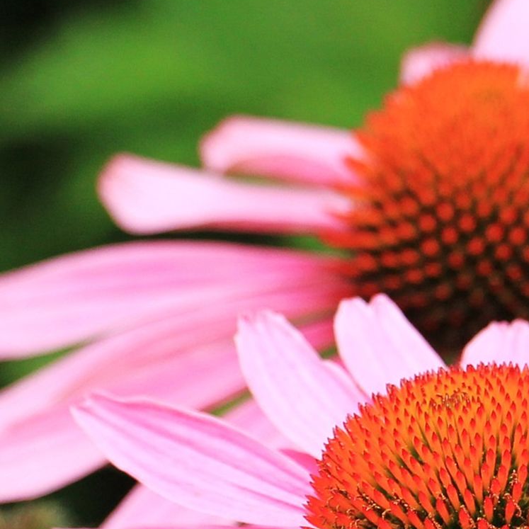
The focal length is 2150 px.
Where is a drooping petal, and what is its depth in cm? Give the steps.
Pixel: (208, 200)
Edge pixels: (98, 188), (343, 211)
Apparent span = √((343 - 98)² + (211 - 188)²) = 246 px
Physical span ≈ 3.1 cm
Depth = focal length · physical span / apparent span = 2150 · 3.1 / 246 = 27.1 cm
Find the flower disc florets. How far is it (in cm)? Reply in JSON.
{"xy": [464, 492], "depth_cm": 18.5}
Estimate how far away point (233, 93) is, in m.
0.36
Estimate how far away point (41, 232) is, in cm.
35.2
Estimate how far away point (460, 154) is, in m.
0.25
